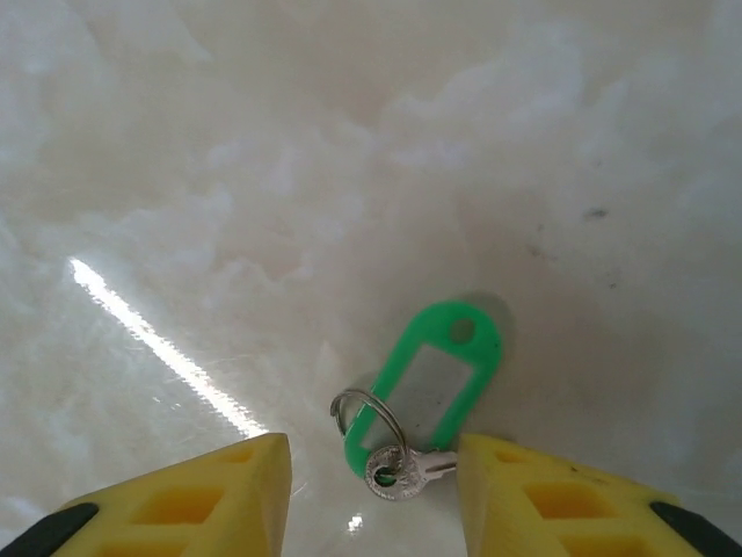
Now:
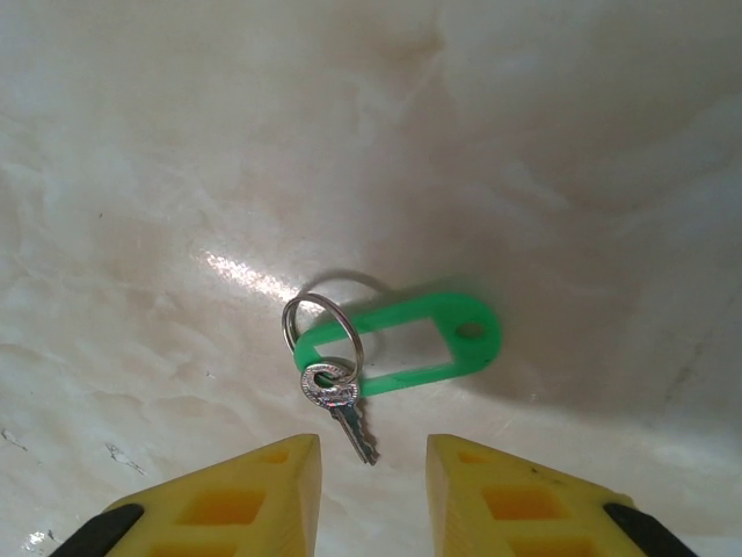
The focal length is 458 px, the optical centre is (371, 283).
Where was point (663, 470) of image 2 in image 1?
[54, 462]
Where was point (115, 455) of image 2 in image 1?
out of view
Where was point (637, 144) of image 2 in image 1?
[52, 220]
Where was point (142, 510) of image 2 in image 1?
on the gripper
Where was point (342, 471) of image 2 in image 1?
out of view
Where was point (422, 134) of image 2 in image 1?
out of view
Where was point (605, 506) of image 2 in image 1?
on the gripper
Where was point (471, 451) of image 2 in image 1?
on the gripper
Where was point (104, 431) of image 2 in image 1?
out of view
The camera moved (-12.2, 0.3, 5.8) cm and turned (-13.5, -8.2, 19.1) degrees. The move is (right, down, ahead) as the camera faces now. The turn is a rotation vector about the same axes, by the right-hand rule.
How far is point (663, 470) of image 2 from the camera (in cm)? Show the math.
Same point in image 1: (54, 462)
Lens distortion: small
Without the rotation = (54, 462) rotated by (13.5, 8.2, -19.1) degrees = (208, 408)
Disparity in x = 208 − 663 = -455 px
Pixels from centre = 208 − 371 = -163 px
Depth = (focal length × move right − pixels from centre × move ahead) ÷ disparity = (458 × (-12.2) − (-163) × 5.8) ÷ (-455) = (-5587.6 − (-945.4)) ÷ (-455) = -4642.2 ÷ (-455) = 10.2 cm
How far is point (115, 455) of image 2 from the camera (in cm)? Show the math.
Same point in image 1: out of view, so can't triangulate
Depth by eye ≈ 15.5 cm
